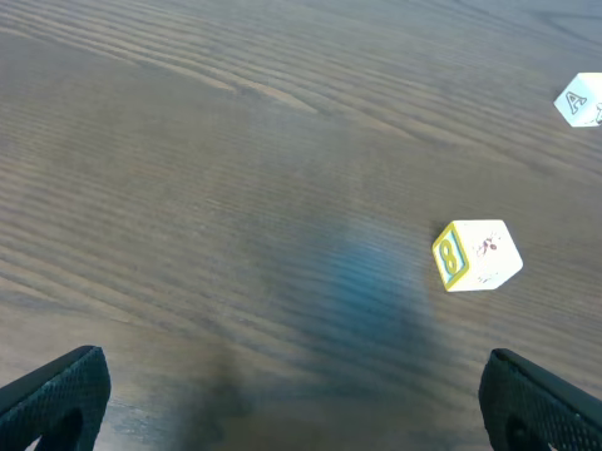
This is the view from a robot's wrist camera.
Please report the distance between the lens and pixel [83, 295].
8 in, roughly.
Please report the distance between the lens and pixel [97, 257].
8 in, roughly.
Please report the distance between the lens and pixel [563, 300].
9 in, roughly.
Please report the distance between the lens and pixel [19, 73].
11 in, roughly.
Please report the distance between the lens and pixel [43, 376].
3 in, roughly.
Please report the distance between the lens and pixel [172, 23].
13 in, roughly.
